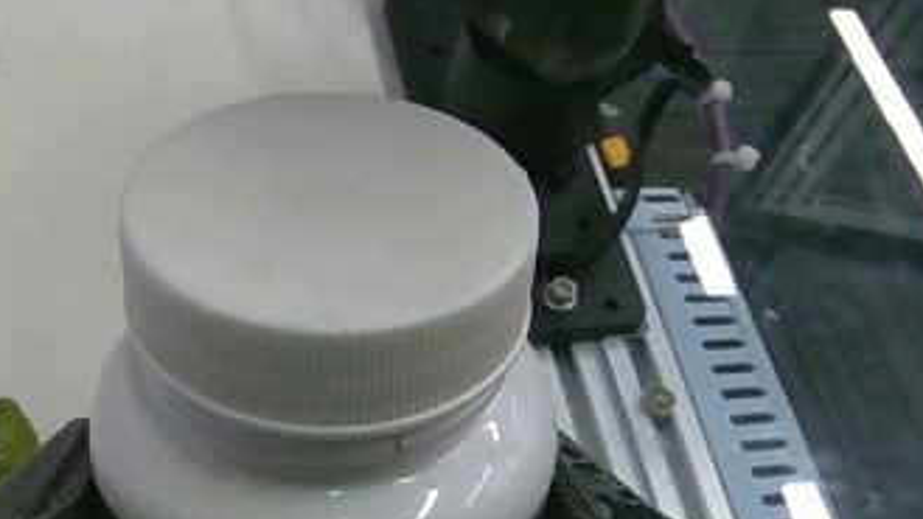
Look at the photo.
1. Estimate the cap's real width, not how big it looks in the image. A rough figure will do.
~4 centimetres
2. From the camera, how far is the cap? A rough figure will do.
~10 centimetres
3. Quick one: depth of the white pill bottle? A rough figure will do.
~9 centimetres
